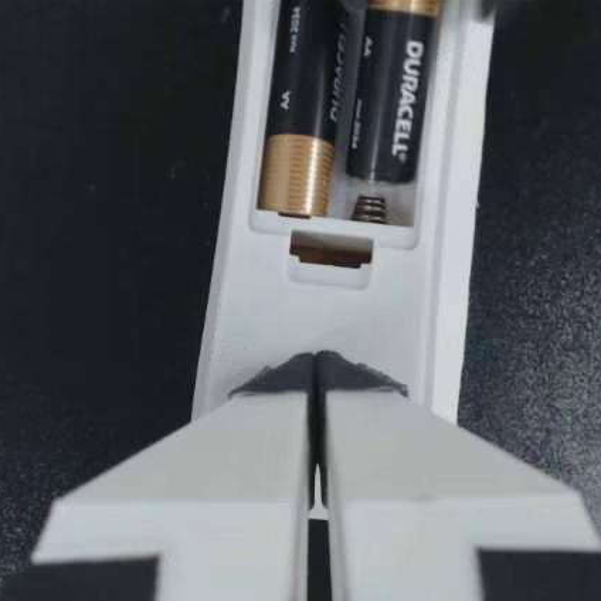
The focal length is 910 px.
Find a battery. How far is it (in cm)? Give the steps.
Pixel: (311, 40)
Opposite edges: (270, 102), (340, 110)
Size in pixels = sqrt((340 - 270)**2 + (110 - 102)**2) = 70 px
True size ~ 1.4 cm
Depth = focal length * true size / size in pixels = 910 * 1.4 / 70 = 18.2 cm
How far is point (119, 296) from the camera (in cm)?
19.0
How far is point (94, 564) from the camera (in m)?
0.061
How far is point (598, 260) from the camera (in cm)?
19.4
